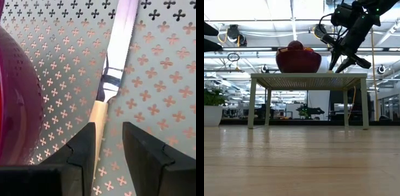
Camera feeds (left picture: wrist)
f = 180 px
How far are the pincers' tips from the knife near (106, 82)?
3.9 cm.
